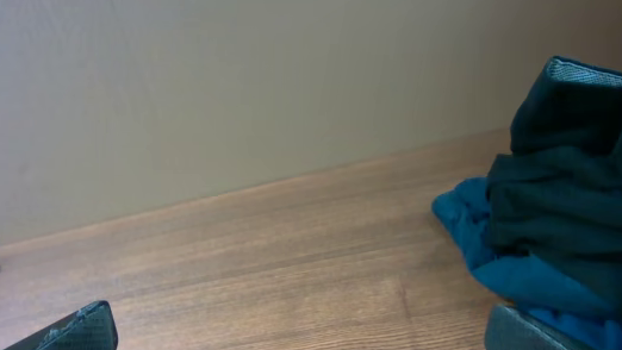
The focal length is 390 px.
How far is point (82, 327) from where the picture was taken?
7.9cm

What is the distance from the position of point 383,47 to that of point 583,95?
0.362 metres

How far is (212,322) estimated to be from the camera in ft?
1.225

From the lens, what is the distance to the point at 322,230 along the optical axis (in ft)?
1.555

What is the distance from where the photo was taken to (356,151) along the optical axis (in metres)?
0.619

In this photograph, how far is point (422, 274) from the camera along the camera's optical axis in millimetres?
366

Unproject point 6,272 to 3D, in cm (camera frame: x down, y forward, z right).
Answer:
(14.7, 57.3, -45.9)

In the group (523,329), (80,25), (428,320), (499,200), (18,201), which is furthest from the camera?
(18,201)

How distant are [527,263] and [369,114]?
1.247 ft

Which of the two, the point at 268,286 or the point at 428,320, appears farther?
the point at 268,286

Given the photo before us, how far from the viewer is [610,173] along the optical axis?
8.45 inches

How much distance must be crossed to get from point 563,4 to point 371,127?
0.310 metres

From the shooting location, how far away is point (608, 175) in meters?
0.215

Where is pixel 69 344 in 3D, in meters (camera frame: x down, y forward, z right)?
(0.033, 0.075, -0.048)

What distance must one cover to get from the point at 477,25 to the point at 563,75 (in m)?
0.368

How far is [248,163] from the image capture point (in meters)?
0.620

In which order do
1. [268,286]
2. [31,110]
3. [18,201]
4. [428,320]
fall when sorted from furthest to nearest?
[18,201] > [31,110] > [268,286] > [428,320]

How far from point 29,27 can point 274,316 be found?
500 mm

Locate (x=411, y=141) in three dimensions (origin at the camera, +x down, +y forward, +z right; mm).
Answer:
(-54, 616, 160)

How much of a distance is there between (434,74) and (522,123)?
1.072 ft

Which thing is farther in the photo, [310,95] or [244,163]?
[244,163]

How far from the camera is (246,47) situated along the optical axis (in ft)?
1.769

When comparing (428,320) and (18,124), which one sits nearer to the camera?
(428,320)
